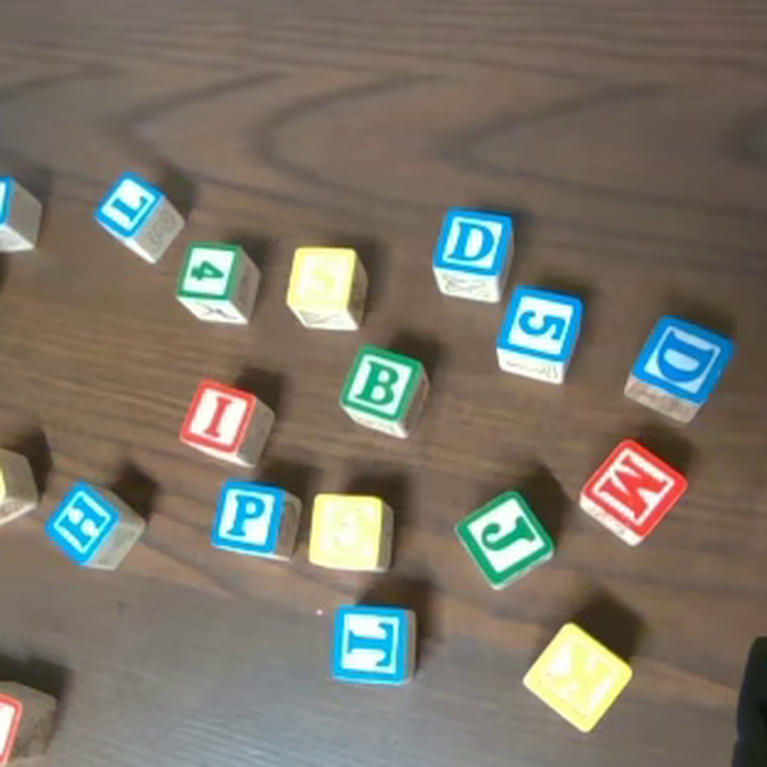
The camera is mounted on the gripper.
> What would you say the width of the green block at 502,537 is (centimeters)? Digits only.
3.0
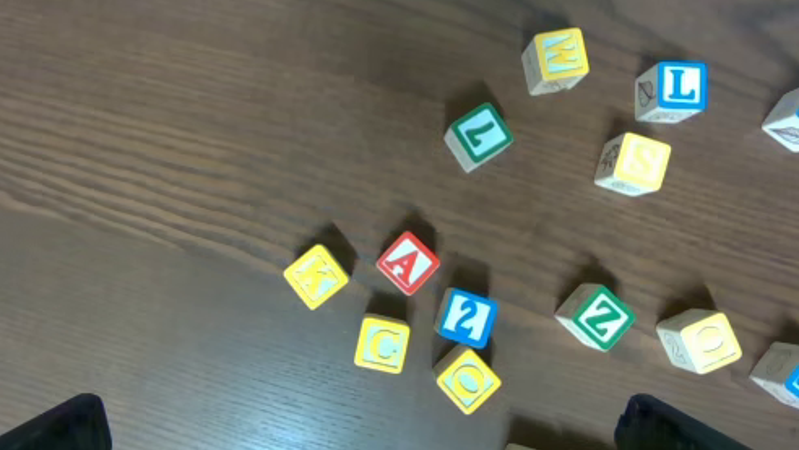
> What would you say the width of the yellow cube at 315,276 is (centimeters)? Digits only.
3.0
